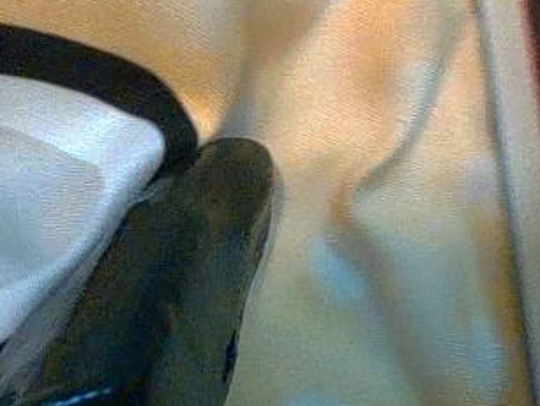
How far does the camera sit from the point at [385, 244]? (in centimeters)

10.2 cm

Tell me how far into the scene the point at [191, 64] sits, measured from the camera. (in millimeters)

93 mm

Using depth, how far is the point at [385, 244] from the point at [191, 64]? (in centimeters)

3.7 cm

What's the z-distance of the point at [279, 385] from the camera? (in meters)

0.096 m

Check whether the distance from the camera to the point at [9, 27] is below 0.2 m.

yes

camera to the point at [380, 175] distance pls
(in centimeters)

10.6 cm

